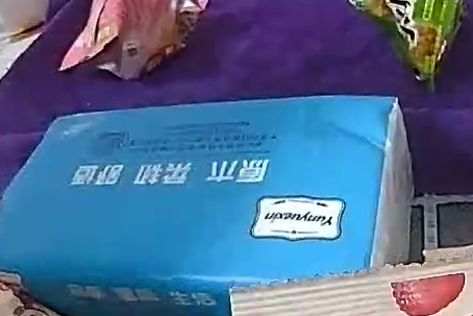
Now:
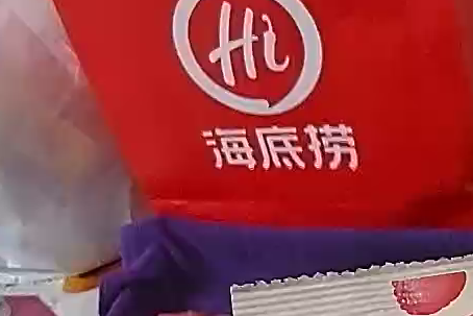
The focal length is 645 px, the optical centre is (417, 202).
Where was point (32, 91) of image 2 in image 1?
out of view
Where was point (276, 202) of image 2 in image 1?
out of view
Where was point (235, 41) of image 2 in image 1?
out of view
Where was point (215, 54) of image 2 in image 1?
out of view
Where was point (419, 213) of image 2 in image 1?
out of view
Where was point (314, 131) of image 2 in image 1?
out of view
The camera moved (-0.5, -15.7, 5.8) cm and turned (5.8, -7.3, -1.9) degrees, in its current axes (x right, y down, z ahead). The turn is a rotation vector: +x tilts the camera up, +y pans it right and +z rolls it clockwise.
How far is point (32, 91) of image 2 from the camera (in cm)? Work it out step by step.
Match in image 1: out of view, so can't triangulate
Depth ≈ 36.3 cm
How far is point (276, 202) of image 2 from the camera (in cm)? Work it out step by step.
Match in image 1: out of view, so can't triangulate
Depth ≈ 37.8 cm
